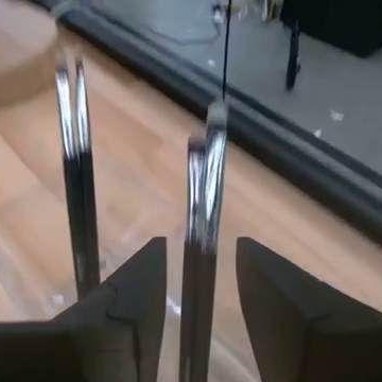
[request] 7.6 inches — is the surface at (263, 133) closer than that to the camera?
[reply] no
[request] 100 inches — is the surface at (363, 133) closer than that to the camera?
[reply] yes
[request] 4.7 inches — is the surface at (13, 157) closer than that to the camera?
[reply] no
